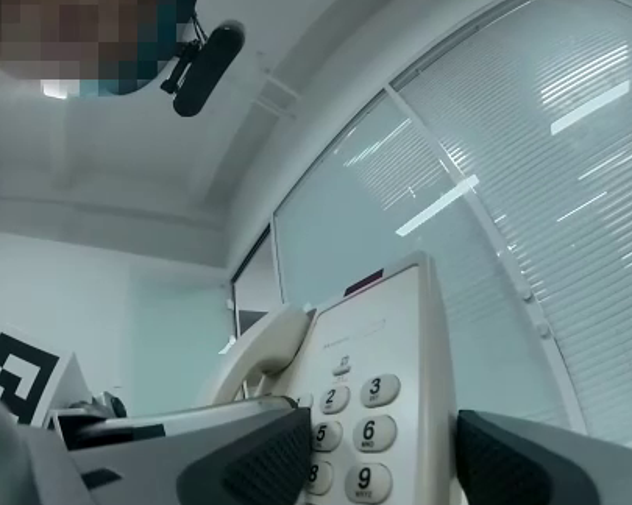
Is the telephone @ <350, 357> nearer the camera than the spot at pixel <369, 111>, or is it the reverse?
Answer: telephone @ <350, 357>
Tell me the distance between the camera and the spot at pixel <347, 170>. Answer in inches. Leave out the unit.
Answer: 44.4
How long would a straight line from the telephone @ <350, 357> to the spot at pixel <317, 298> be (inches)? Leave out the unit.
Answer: 38.2
